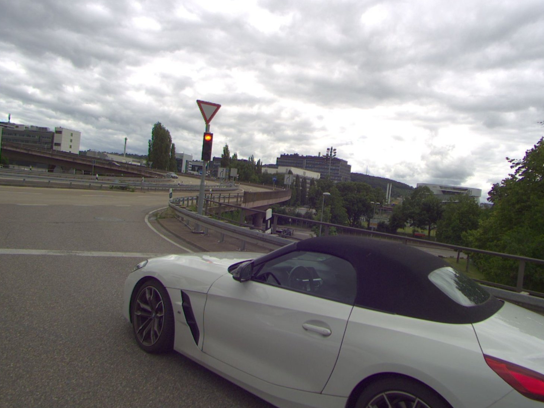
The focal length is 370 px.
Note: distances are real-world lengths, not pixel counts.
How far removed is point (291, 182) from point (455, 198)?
2748 centimetres

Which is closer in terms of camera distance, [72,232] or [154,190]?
[72,232]

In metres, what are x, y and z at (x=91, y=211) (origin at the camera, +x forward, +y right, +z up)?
(16.72, -7.78, -0.33)

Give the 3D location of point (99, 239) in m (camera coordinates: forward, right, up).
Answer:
(9.73, -4.32, -0.87)

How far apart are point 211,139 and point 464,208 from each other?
48433 mm

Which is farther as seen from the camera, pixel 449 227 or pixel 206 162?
pixel 449 227

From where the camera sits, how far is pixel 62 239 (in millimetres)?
9112

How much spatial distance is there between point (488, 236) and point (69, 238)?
21.6 m

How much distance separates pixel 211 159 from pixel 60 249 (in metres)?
5.70

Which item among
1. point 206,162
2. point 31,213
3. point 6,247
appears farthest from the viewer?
point 31,213

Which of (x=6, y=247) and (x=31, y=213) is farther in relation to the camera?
(x=31, y=213)

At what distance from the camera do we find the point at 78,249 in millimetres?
8089

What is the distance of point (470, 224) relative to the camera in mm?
47979

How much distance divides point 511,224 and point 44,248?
23.3 metres

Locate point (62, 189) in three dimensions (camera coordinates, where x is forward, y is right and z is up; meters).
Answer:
(29.53, -15.76, 1.04)

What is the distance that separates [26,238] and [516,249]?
1529cm

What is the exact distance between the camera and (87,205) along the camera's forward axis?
1949cm

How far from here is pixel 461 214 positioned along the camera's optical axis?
165 feet

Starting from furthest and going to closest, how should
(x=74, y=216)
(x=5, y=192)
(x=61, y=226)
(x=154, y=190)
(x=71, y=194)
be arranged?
(x=154, y=190)
(x=71, y=194)
(x=5, y=192)
(x=74, y=216)
(x=61, y=226)

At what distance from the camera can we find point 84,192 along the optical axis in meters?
29.9

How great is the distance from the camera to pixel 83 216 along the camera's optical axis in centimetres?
1443

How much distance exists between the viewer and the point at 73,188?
3092 cm

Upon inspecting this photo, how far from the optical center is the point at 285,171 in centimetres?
6111
